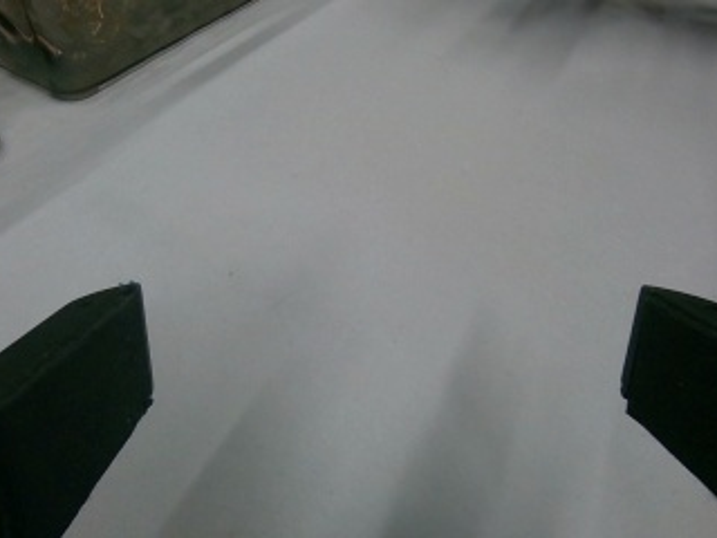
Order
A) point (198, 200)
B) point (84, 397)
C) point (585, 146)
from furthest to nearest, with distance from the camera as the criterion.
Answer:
point (585, 146) → point (198, 200) → point (84, 397)

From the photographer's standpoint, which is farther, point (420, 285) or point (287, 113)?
point (287, 113)

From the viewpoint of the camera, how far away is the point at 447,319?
0.154m

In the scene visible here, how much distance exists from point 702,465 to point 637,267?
131mm

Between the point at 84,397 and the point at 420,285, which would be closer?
the point at 84,397

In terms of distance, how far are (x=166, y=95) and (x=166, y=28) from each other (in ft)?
0.120

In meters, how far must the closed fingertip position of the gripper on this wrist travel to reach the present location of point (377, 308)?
0.039

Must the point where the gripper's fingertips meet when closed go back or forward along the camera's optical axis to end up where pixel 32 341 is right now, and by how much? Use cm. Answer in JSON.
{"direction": "back", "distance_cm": 4.9}

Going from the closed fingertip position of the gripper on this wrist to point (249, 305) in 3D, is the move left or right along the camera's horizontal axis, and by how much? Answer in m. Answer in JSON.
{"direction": "left", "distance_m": 0.039}

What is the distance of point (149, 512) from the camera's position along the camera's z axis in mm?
107

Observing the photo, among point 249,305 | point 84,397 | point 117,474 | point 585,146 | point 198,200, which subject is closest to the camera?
point 84,397

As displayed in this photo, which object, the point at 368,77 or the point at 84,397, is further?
the point at 368,77

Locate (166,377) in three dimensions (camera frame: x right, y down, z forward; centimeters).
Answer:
(-5.1, 2.9, 12.7)

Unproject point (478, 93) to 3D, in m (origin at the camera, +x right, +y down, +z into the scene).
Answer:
(0.060, -0.088, 0.244)

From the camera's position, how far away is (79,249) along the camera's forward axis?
14.8 cm

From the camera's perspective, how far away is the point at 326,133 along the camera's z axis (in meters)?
0.204

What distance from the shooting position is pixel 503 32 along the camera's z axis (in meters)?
0.294

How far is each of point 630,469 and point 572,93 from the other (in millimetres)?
198

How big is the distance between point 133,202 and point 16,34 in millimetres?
82

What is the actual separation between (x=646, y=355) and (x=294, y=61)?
0.690 feet

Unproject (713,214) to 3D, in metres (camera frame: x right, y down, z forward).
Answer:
(0.153, -0.024, 0.213)

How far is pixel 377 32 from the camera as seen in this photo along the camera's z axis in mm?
268

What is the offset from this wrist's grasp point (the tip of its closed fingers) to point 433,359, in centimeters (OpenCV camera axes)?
(1.6, 1.9, 3.1)

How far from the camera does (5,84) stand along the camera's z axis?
19.0 cm

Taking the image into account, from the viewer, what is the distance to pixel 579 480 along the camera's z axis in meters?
0.129

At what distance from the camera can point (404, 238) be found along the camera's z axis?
0.173 meters

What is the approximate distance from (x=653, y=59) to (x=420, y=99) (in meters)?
0.175
